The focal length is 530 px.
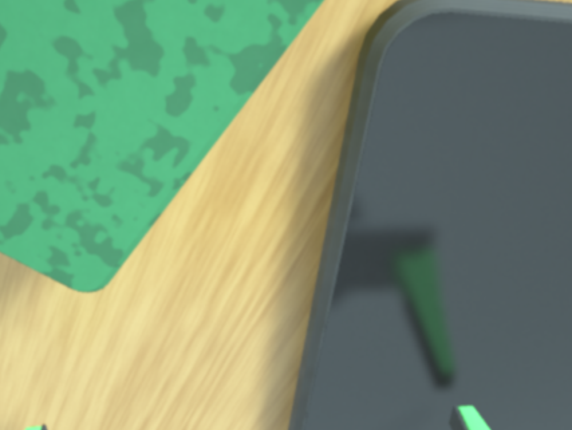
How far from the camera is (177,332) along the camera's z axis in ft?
0.361

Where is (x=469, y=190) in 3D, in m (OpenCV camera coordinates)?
(0.030, -0.004, 0.089)

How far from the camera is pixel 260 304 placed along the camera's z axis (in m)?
0.108

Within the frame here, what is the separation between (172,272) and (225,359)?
0.084 feet

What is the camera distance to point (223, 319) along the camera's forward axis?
4.30 inches

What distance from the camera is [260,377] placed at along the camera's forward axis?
11.8 centimetres

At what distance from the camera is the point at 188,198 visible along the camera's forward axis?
0.311 ft

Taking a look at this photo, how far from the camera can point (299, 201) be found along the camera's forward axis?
97 mm

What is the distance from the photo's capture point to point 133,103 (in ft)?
0.180

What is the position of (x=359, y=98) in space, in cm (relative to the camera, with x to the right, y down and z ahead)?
(1.1, -1.7, 8.1)

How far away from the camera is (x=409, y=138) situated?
8.4 cm
